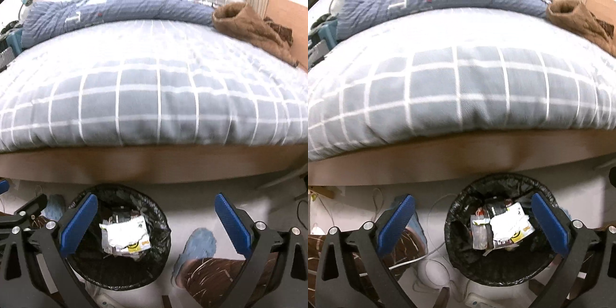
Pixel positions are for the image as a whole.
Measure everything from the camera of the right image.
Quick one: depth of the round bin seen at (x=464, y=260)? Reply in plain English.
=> I'd say 0.271 m.
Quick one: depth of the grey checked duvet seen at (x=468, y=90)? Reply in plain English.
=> I'd say 0.127 m.
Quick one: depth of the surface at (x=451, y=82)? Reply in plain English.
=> I'd say 0.125 m.
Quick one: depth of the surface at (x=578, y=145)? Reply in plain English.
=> I'd say 0.245 m.
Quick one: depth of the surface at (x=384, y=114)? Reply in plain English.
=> I'd say 0.128 m.
